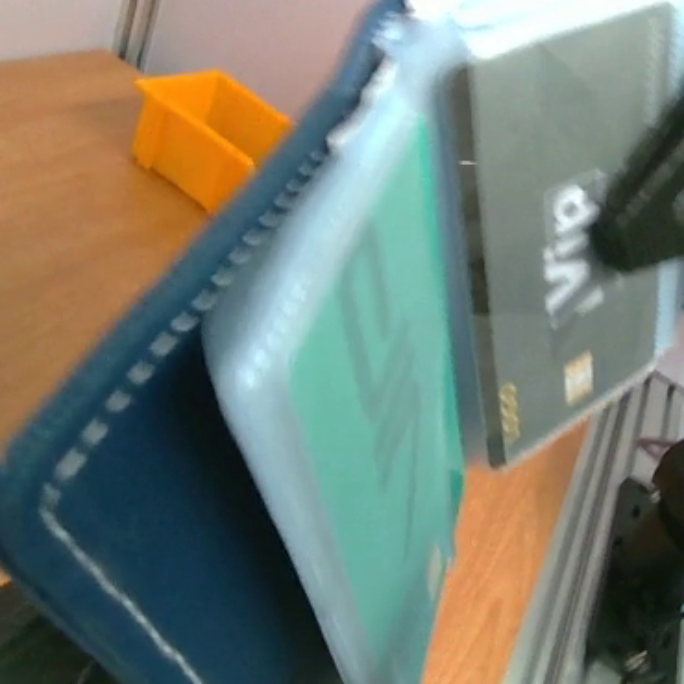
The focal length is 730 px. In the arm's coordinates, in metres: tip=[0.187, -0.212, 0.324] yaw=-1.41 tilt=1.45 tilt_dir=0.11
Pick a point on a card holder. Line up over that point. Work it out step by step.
Card holder: pixel (119, 509)
Where the gripper would land: (416, 621)
Gap right in the picture: about -0.039 m
Gap up in the picture: about -0.022 m (as if seen from straight overhead; perspective puts the point's pixel above the landing spot)
Picture right, in the arm's axes = (cos(yaw), sin(yaw)) = (cos(-1.41), sin(-1.41)) = (0.160, -0.987)
Picture up, in the arm's axes = (-sin(yaw), cos(yaw)) = (0.987, 0.160)
Move = gap right * picture right + gap up * picture up = -0.039 * (0.160, -0.987) + (-0.022) * (0.987, 0.160) = (-0.028, 0.035) m
Goal = tip + move = (0.187, -0.212) + (-0.028, 0.035) = (0.159, -0.177) m
Length of the move = sqrt((-0.028)^2 + 0.035^2) = 0.045 m
Lined up before moving (within 0.02 m)? 0.045 >= 0.02, so no
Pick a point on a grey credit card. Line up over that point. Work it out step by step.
Grey credit card: pixel (551, 111)
Where the gripper would land: (416, 621)
Gap right in the picture: about -0.004 m
Gap up in the picture: about 0.058 m
Picture right, in the arm's axes = (cos(yaw), sin(yaw)) = (cos(-1.41), sin(-1.41)) = (0.160, -0.987)
Picture up, in the arm's axes = (-sin(yaw), cos(yaw)) = (0.987, 0.160)
Move = gap right * picture right + gap up * picture up = -0.004 * (0.160, -0.987) + 0.058 * (0.987, 0.160) = (0.057, 0.013) m
Goal = tip + move = (0.187, -0.212) + (0.057, 0.013) = (0.244, -0.199) m
Length of the move = sqrt(0.057^2 + 0.013^2) = 0.058 m
Lined up before moving (within 0.02 m)? 0.058 >= 0.02, so no
